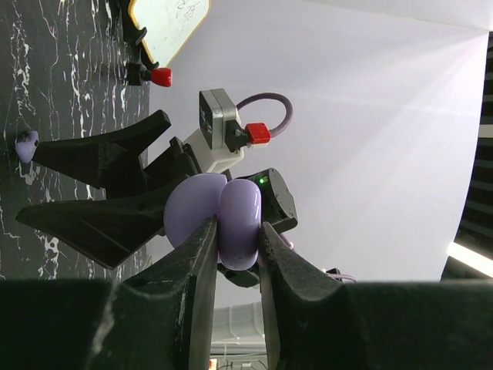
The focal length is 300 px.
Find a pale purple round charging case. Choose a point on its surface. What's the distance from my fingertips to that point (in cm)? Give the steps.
Where the fingertips would meet: pixel (237, 225), depth ≈ 14.9 cm
Pale purple round charging case: pixel (224, 215), depth ≈ 13.7 cm
Ahead = object depth - fingertip depth = 13.7 - 14.9 = -1.2 cm
Right of the fingertips ≈ -0.6 cm
Down from the fingertips ≈ -0.6 cm
Straight-line distance = √(ahead² + right² + down²) = √((-1.2)² + (-0.6)² + (-0.6)²) = 1.5 cm
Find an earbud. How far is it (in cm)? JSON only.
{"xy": [27, 146], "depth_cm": 24.2}
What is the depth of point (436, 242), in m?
0.931
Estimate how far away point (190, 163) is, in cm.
25.9
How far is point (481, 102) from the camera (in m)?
0.871
